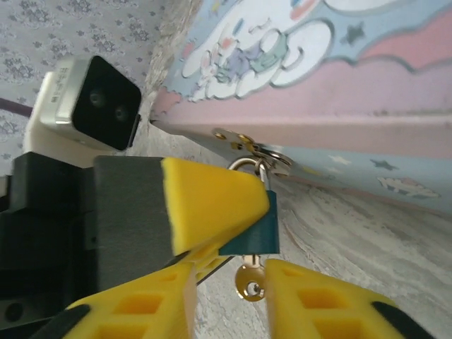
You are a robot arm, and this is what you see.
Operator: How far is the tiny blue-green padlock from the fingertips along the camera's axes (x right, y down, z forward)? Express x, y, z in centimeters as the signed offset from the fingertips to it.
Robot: (0.9, -1.3, 1.1)
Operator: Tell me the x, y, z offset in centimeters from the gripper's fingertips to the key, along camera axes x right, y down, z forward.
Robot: (0.7, 0.8, 1.2)
